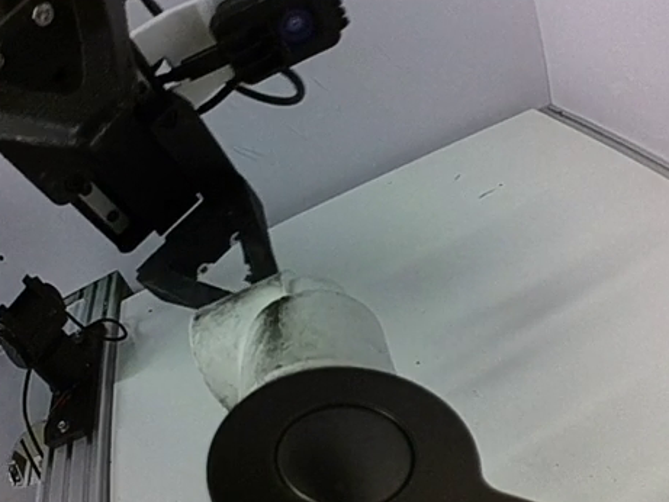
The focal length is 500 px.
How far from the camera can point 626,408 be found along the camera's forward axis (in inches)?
12.74

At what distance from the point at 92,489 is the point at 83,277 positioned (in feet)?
1.23

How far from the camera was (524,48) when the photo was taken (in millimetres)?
709

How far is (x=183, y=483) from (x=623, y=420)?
37.6cm

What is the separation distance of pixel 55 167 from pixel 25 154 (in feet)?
0.05

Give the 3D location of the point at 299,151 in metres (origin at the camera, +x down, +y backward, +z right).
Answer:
(-0.140, -0.697, -0.049)

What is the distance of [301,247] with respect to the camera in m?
0.65

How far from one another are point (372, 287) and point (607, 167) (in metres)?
0.33

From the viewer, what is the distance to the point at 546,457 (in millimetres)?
322

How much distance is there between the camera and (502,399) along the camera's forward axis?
37.5 centimetres

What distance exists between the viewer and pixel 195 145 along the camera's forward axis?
0.20 metres

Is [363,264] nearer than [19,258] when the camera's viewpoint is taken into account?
Yes

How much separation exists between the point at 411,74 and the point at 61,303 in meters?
0.55

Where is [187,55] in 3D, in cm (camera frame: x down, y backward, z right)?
(-8.2, -19.4, -6.2)

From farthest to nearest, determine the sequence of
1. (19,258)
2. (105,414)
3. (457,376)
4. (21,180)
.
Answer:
(19,258) → (21,180) → (105,414) → (457,376)

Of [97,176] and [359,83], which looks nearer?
[97,176]

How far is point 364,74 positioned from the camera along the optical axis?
66.6 cm

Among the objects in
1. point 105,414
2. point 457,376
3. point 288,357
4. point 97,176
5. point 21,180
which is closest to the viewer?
point 288,357

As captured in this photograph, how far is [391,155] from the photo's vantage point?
73.7 centimetres

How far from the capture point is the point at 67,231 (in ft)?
2.17

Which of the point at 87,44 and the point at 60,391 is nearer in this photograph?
the point at 87,44

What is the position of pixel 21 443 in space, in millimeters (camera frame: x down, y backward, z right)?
(238, -507, -391)

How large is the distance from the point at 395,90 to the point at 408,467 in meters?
0.69
